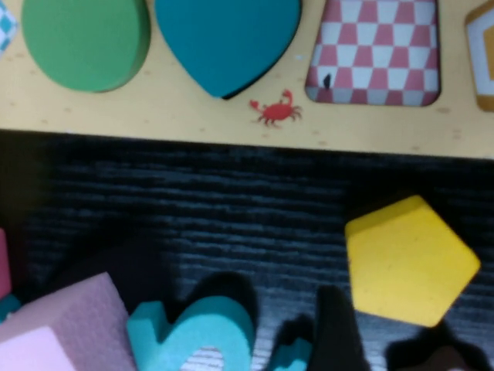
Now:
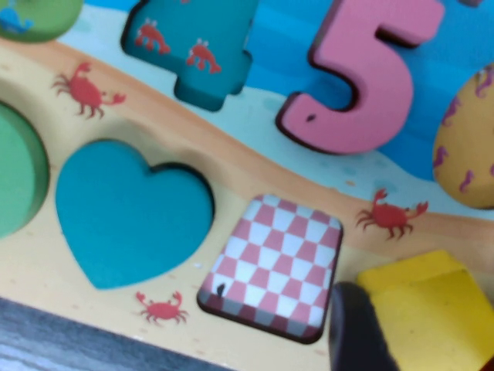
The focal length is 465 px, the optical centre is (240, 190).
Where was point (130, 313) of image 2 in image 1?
[250, 122]
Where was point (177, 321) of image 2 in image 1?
[293, 119]
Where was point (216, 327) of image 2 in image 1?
[332, 114]
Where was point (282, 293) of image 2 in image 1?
[389, 66]
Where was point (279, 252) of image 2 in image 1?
[376, 23]
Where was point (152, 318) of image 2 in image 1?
[270, 121]
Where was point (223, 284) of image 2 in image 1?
[328, 75]
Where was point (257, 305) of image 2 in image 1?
[367, 86]
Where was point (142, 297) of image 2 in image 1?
[256, 104]
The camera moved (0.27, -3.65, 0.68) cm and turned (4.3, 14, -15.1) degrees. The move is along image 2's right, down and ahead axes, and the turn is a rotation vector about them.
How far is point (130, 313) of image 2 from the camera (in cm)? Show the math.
Match in image 1: (250, 122)
Lens distortion: small
Corrected for the turn = (250, 122) rotated by (-4.3, -14, 15.1) degrees = (150, 146)
Shift in y = 146 - 313 = -167 px
Pixels from centre = 146 - 190 = -44 px
Depth = (focal length * move down - pixels from centre * move ahead) / shift = (465 * (-3.65) - (-44) * 0.68) / (-167) = (-1697.25 - (-29.92)) / (-167) = -1667.33 / (-167) = 10.0 cm
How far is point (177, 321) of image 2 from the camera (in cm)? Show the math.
Match in image 1: (293, 119)
Lens distortion: small
Corrected for the turn = (293, 119) rotated by (-4.3, -14, 15.1) degrees = (192, 155)
Shift in y = 155 - 321 = -166 px
Pixels from centre = 155 - 190 = -35 px
Depth = (focal length * move down - pixels from centre * move ahead) / shift = (465 * (-3.65) - (-35) * 0.68) / (-166) = (-1697.25 - (-23.8)) / (-166) = -1673.45 / (-166) = 10.1 cm
